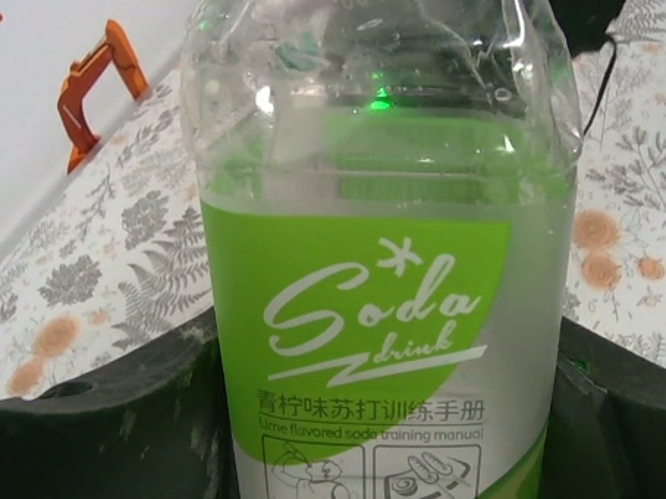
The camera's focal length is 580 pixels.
The labelled bottle near (x=386, y=223) is at a depth of 6.8 cm.
The surface at (x=511, y=292) lies at roughly 7.2 cm from the camera.
The camera sees the surface at (x=178, y=379) at a depth of 8.3 cm.
